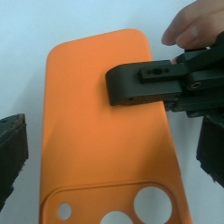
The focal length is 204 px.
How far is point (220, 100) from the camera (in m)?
0.133
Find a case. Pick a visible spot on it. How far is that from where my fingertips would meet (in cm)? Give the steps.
Where the fingertips would meet: at (112, 124), depth ≈ 11.4 cm
Case: at (107, 140), depth ≈ 11.7 cm
Ahead = object depth − fingertip depth = 11.7 − 11.4 = 0.3 cm
Right of the fingertips ≈ -0.2 cm
Down from the fingertips ≈ 0.9 cm
Total distance = √(ahead² + right² + down²) = √(0.3² + (-0.2)² + 0.9²) = 1.0 cm
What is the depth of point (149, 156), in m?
0.111
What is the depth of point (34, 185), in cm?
19.1
